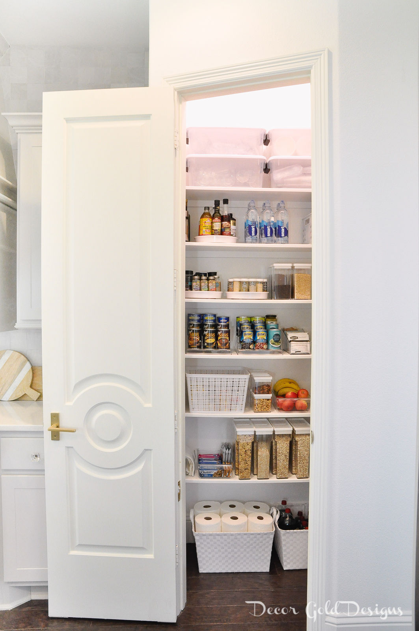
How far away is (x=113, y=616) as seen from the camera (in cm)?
186

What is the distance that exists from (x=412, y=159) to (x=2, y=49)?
247 centimetres

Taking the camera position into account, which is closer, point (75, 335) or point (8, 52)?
point (75, 335)

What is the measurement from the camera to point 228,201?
7.71ft

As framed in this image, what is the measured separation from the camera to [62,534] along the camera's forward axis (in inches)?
73.5

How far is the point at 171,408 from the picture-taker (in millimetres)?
1810

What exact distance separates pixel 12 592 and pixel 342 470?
1756 millimetres

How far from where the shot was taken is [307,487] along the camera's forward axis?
262 cm

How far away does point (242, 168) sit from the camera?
2350 mm

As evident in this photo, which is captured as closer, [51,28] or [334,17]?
[334,17]

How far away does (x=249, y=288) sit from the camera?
2.38m

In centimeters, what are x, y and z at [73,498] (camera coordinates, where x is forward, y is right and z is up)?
(188, -62, -84)

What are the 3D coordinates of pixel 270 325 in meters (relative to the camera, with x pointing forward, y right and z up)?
(2.42, 0.36, -0.06)

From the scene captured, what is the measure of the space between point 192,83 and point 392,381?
1.52 m

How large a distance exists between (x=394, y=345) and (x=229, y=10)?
1.55 meters

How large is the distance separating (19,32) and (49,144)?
1180 millimetres

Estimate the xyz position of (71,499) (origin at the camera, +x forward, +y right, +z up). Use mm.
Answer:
(1876, -630, -840)

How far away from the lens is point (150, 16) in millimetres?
1814

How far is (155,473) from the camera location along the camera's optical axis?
1.83m

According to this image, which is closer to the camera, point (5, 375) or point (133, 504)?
point (133, 504)

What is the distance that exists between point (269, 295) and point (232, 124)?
1.11 meters
